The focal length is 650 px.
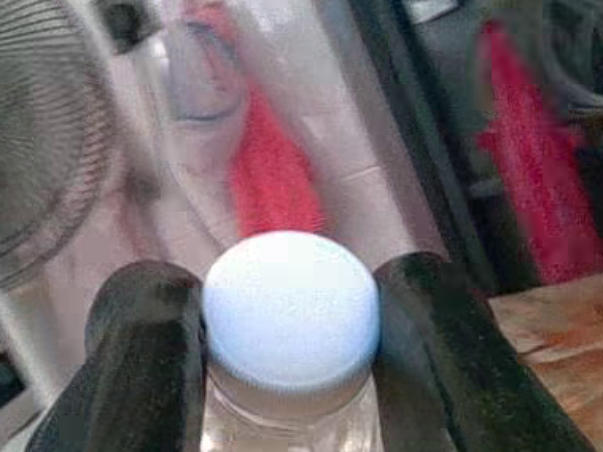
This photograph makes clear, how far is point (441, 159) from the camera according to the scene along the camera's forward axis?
2.948 ft

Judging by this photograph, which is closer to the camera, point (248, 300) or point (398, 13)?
point (248, 300)

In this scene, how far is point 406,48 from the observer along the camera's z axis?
88.5 centimetres

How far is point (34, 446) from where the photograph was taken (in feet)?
0.201

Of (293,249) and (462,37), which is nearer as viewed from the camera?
(293,249)

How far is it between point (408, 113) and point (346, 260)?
0.829m

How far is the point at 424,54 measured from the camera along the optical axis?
88.5cm

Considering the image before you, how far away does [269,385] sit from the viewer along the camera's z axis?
8.9cm

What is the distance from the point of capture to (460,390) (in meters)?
0.068

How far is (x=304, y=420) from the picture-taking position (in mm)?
97

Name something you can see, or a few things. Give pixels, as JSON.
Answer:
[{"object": "small clear bottle", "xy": [288, 430]}]

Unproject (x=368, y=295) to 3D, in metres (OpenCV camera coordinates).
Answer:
(0.010, 0.010, 0.095)

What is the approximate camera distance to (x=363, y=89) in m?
0.865

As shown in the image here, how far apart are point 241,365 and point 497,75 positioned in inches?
29.06

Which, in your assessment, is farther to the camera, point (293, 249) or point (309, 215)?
point (309, 215)

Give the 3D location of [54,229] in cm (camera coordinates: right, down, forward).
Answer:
(-23.9, 0.4, 60.9)

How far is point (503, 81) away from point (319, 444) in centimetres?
71.5

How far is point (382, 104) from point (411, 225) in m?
0.167
